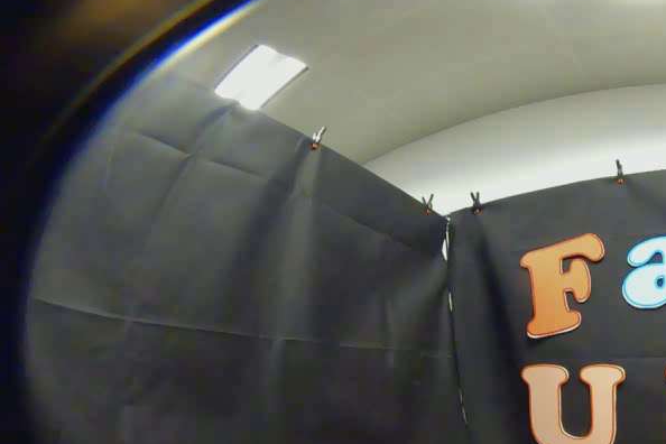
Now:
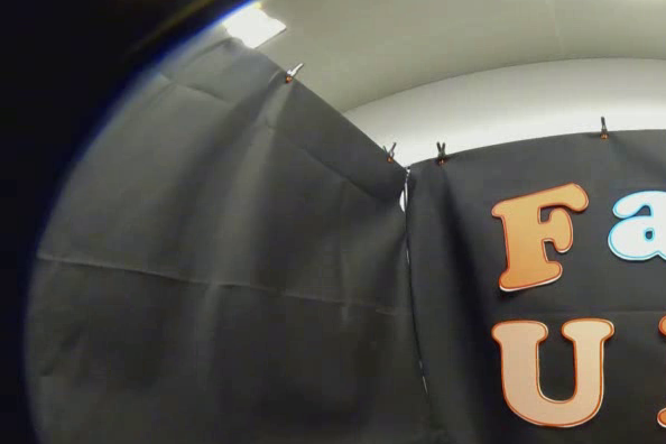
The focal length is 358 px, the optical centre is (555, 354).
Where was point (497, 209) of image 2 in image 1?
[524, 259]
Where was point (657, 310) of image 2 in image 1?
out of view
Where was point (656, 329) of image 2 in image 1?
[664, 374]
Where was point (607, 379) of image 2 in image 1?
[619, 419]
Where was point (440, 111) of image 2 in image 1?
[478, 153]
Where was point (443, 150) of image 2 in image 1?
[477, 200]
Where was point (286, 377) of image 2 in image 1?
[338, 411]
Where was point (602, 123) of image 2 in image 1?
[618, 167]
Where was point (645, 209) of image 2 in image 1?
[657, 256]
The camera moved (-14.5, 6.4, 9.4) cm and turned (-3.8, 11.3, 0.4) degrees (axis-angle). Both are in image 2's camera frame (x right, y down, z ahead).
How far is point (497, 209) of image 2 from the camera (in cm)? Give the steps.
Match in image 1: (524, 259)
Lens distortion: too large to triangulate
Estimated depth ≈ 98.5 cm
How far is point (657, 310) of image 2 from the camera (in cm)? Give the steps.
Match in image 1: out of view, so can't triangulate
Estimated depth ≈ 87.8 cm
